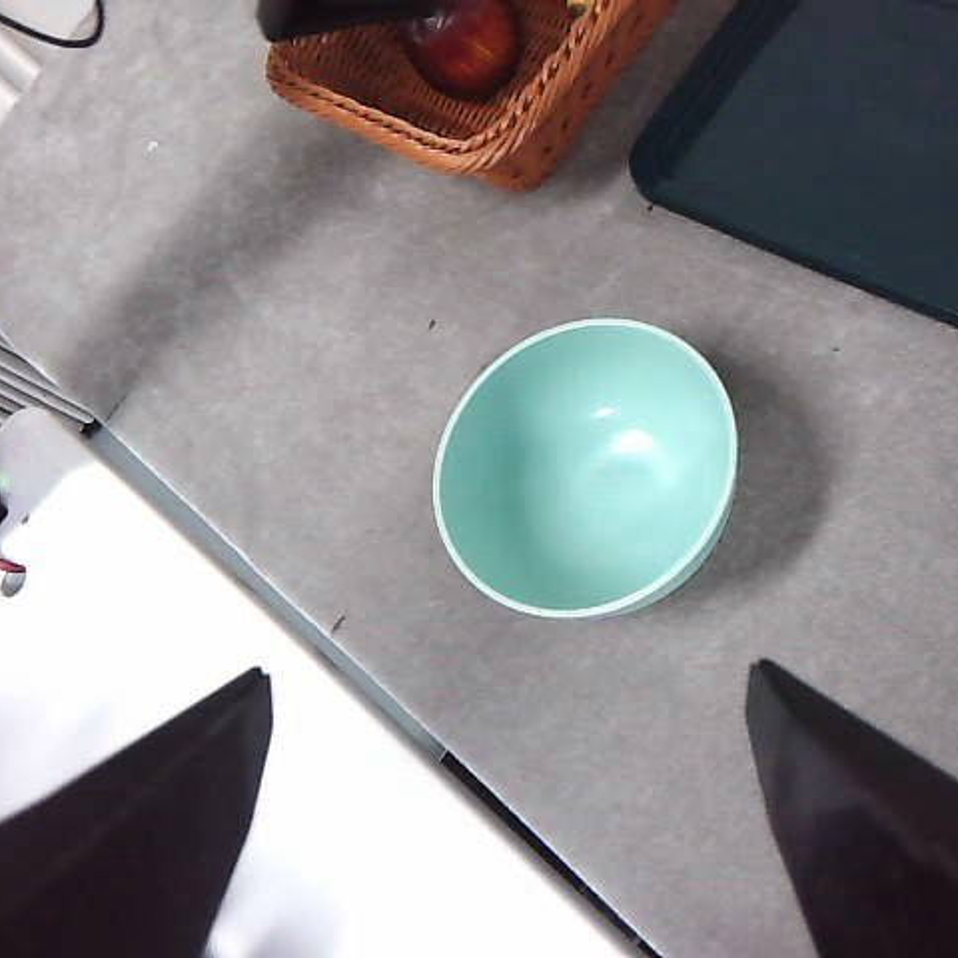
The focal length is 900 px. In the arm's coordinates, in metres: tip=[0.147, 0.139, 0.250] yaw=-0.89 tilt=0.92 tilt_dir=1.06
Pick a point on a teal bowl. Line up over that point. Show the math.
Teal bowl: pixel (587, 450)
Where the gripper would land: (799, 835)
Gap right in the picture ≈ -0.066 m
Gap up in the picture ≈ 0.157 m
Picture right, in the arm's axes = (cos(yaw), sin(yaw)) = (cos(-0.89), sin(-0.89)) = (0.629, -0.777)
Picture up, in the arm's axes = (-sin(yaw), cos(yaw)) = (0.777, 0.629)
Move = gap right · picture right + gap up · picture up = -0.066 · (0.629, -0.777) + 0.157 · (0.777, 0.629) = (0.080, 0.150) m
Goal = tip + move = (0.147, 0.139) + (0.080, 0.150) = (0.227, 0.289) m
Distance to move = √(0.080² + 0.150²) = 0.170 m
Lined up already (within 0.02 m)? 0.170 ≥ 0.02, so no
